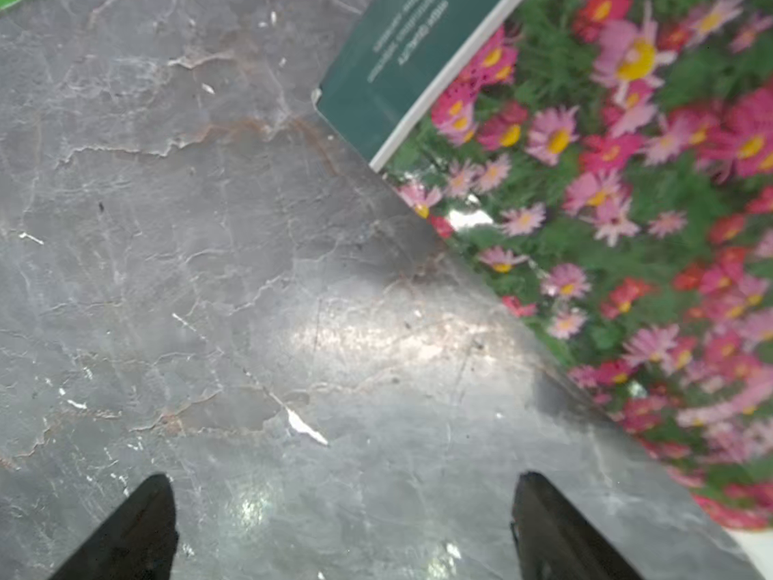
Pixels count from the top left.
### Wrist camera view: which way, up or down, to aim the gripper at the flower-field packet located at x=672, y=74?
In image space, the end effector points at the flower-field packet located at x=672, y=74 after moving up.

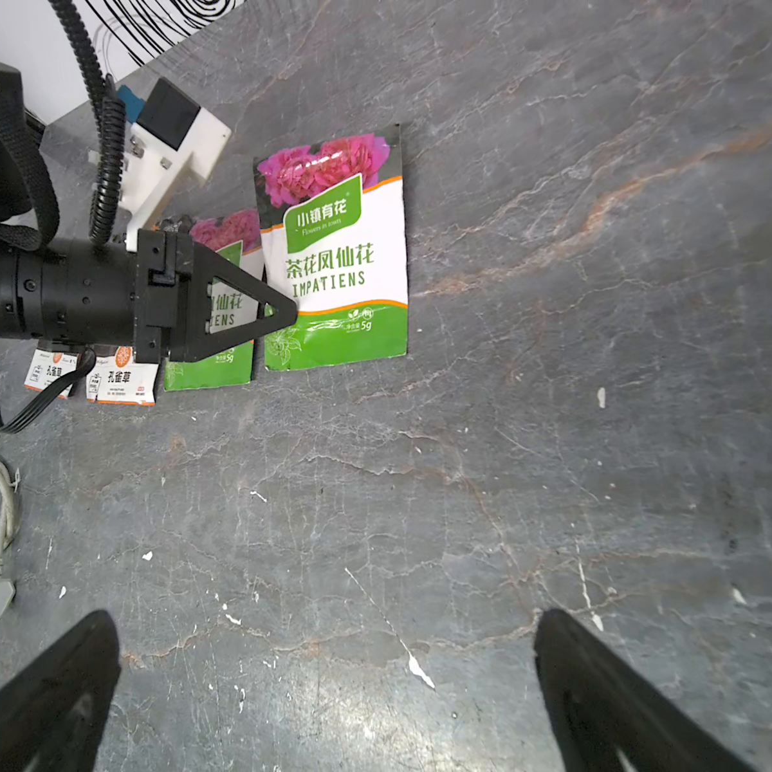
### Wrist camera view: which way, up or down, to aim the gripper at the red-pink flower-field packet located at x=330, y=207?
In image space, the end effector points at the red-pink flower-field packet located at x=330, y=207 after moving up.

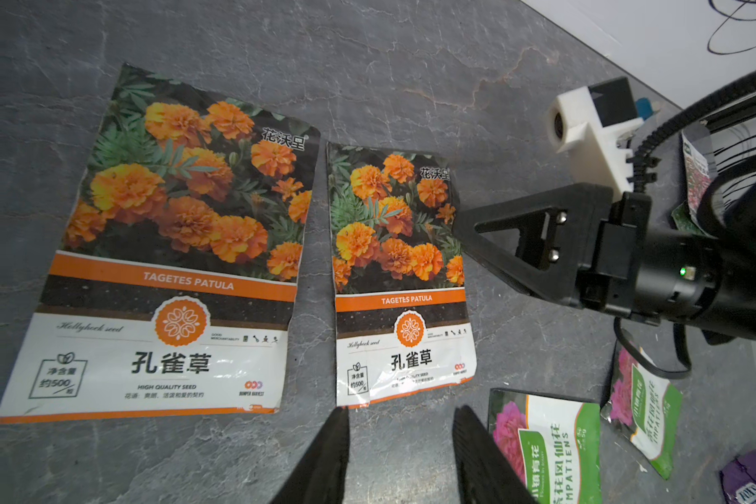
### Wrist camera view: which way, up or down, to aim the gripper at the green packet located at x=544, y=431?
In image space, the end effector points at the green packet located at x=544, y=431 after moving down.

